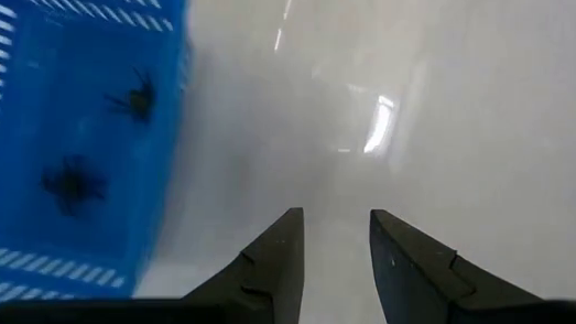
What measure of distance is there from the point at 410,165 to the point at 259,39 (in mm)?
109

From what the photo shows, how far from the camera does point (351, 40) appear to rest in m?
0.195

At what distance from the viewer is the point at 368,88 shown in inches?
7.72

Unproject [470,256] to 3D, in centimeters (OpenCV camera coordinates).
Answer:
(10.6, 5.5, 20.0)

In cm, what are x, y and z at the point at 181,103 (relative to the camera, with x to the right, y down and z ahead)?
(-5.8, -3.2, 19.7)

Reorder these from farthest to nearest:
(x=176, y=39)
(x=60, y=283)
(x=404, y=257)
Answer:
(x=60, y=283)
(x=176, y=39)
(x=404, y=257)

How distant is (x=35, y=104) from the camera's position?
0.196 metres

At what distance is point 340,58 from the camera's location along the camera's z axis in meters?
0.196

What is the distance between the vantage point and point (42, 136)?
0.198m

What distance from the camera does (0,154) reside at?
19.5cm

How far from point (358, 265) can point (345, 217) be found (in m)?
0.029

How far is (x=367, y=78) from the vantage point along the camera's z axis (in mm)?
196

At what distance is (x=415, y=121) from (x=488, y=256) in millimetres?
89

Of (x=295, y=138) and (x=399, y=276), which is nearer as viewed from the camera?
(x=399, y=276)

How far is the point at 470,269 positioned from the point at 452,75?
6.16 inches

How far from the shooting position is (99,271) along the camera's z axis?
0.644ft

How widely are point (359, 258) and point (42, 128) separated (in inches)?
7.40

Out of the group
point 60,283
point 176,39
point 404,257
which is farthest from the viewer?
point 60,283

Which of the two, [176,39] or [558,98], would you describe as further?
[558,98]

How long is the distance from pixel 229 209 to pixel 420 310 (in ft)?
0.473

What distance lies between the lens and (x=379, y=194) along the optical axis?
199 mm

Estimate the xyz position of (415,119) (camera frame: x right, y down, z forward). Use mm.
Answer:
(72, -24, 196)

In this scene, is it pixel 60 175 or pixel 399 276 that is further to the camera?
pixel 60 175
